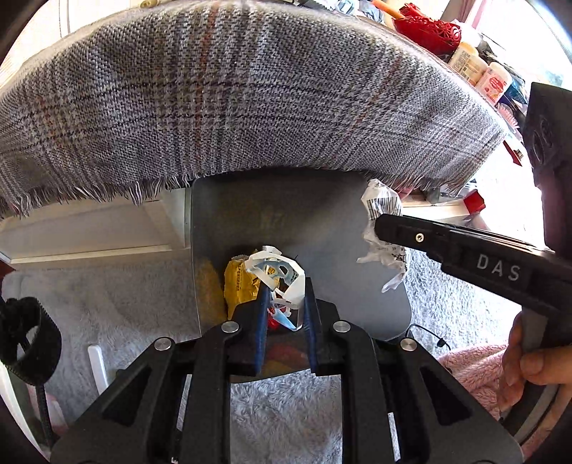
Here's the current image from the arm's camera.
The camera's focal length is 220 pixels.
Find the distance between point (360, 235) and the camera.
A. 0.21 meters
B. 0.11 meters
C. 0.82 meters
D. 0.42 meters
A. 0.21 meters
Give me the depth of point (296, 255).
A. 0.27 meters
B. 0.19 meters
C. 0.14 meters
B. 0.19 meters
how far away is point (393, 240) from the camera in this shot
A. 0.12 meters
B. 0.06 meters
A. 0.12 meters
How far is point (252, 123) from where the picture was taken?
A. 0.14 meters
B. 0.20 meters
A. 0.14 meters
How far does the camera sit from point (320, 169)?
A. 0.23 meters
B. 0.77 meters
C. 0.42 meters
A. 0.23 meters
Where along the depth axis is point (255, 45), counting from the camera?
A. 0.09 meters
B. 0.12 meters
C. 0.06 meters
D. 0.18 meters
A. 0.09 meters
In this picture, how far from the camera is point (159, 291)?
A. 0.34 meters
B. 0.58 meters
A. 0.34 meters
